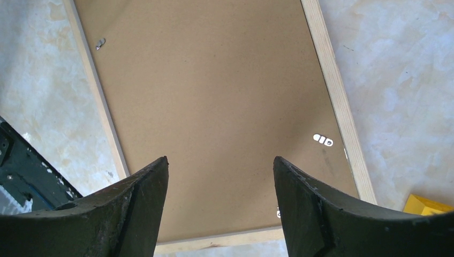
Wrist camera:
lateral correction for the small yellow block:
right
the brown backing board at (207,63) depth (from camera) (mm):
306
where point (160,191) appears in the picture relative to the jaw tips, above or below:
below
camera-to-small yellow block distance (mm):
237
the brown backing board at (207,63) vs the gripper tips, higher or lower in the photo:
higher
